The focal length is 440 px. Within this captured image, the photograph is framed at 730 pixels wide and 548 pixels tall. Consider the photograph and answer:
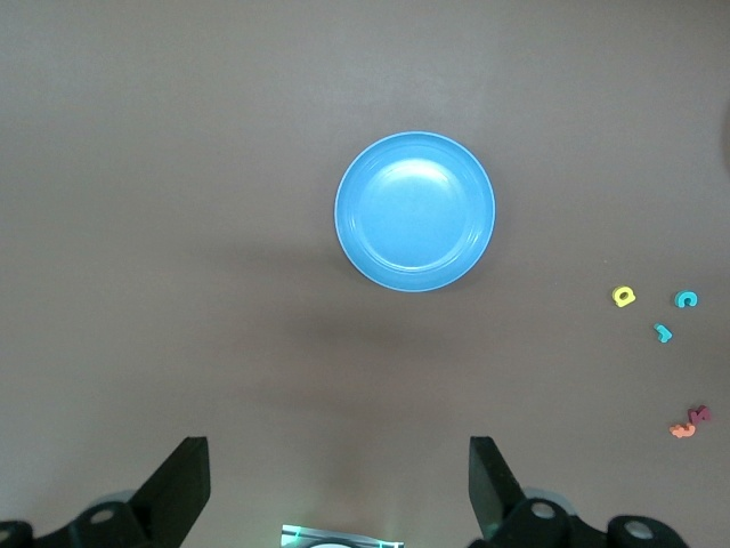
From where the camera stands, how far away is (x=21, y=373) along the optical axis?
64.5 centimetres

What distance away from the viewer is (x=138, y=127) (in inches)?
21.87

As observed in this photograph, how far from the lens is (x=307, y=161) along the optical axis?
0.560 meters

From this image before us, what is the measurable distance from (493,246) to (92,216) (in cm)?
53.3

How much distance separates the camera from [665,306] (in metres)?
0.588

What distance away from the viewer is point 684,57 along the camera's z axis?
0.514 meters

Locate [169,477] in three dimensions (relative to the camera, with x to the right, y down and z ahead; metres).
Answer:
(-0.055, 0.055, 0.122)

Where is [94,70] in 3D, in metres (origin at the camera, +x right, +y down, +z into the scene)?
(-0.339, -0.258, 0.541)

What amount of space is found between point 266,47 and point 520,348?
0.508m

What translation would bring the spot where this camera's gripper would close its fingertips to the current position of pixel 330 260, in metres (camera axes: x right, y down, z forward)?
(-0.041, -0.086, 0.425)

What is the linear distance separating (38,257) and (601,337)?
0.781 metres

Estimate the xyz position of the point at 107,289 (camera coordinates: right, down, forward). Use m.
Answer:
(-0.362, 0.015, 0.610)

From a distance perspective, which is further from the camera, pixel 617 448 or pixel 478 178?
pixel 617 448

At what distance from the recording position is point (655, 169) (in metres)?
0.546

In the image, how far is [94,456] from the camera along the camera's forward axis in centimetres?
67.5

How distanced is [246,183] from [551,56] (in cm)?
40.2

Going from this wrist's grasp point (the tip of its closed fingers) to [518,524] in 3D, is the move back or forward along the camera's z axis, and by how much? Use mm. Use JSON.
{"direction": "back", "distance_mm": 64}

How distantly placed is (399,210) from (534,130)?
0.627 ft

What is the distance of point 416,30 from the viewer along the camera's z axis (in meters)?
0.518

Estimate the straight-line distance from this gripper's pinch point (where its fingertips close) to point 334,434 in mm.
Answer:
517

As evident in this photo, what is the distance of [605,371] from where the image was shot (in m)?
0.613

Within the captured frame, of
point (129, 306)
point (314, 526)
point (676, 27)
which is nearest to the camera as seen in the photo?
point (676, 27)

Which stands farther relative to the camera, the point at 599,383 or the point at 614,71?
the point at 599,383

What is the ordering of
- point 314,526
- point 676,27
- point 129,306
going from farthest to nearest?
point 314,526, point 129,306, point 676,27

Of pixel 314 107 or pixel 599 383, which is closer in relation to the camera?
pixel 314 107

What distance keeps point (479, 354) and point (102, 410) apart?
0.561 metres

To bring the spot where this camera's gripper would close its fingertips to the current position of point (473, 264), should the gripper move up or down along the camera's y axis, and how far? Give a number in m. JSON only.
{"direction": "up", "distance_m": 0.081}
